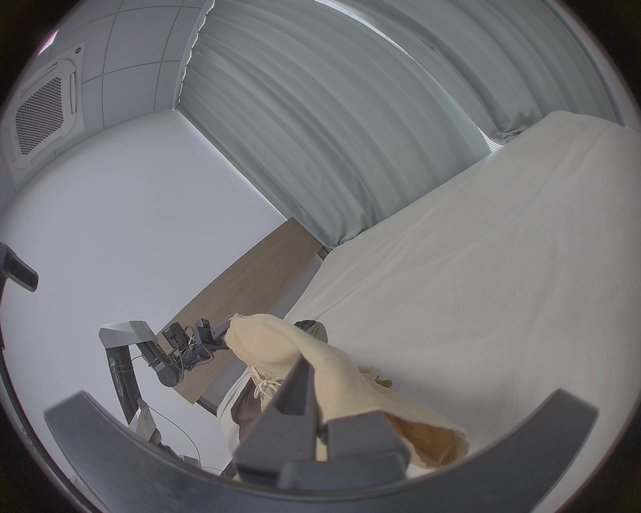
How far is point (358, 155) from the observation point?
3.287ft

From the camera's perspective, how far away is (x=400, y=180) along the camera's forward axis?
99.0 centimetres

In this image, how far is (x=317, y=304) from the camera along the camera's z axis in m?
0.85

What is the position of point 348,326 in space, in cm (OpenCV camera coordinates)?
(9.2, 22.5, 53.6)

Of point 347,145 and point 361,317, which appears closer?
point 361,317

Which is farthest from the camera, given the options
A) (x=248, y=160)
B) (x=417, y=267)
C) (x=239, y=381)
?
(x=248, y=160)

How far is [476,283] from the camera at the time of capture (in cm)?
28.7

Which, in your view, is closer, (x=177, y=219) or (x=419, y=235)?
(x=419, y=235)

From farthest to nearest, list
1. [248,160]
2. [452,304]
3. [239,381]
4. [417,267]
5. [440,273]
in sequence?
[248,160]
[239,381]
[417,267]
[440,273]
[452,304]

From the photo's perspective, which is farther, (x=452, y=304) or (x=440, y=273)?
(x=440, y=273)

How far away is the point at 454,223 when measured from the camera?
50.1cm

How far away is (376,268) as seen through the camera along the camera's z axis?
2.329ft

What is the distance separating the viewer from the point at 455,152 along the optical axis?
72.5 centimetres

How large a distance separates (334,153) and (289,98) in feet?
1.68

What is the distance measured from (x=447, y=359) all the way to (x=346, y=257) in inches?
36.01

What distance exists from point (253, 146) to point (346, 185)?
870 millimetres

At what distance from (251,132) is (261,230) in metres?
0.84

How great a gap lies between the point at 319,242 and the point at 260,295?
2.372 ft

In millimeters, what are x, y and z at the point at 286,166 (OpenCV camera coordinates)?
(-268, -722, 1280)

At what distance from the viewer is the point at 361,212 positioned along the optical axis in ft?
4.03

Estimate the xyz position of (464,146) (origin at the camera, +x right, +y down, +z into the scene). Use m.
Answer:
(0.797, -0.607, 0.674)

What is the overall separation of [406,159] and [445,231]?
2.065 ft

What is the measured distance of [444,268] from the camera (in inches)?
15.81
